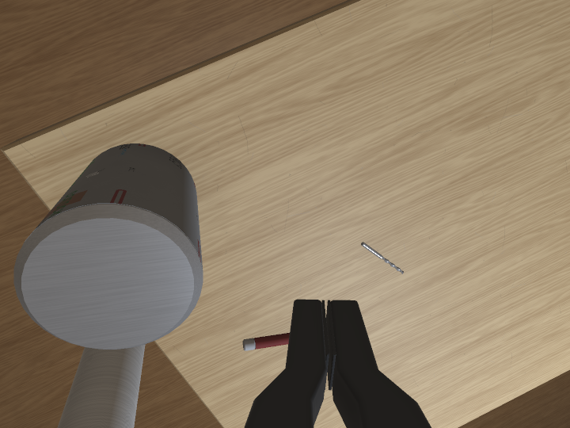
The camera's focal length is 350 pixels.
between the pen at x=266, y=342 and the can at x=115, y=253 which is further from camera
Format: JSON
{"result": "pen"}

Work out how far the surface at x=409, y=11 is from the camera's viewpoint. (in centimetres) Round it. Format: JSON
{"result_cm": 24}

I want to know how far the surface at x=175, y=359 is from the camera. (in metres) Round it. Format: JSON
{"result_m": 0.31}

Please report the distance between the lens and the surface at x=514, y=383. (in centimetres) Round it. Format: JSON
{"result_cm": 47}

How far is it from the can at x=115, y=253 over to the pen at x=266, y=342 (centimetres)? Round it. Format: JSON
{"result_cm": 21}

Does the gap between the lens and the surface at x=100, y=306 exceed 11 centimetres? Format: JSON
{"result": true}

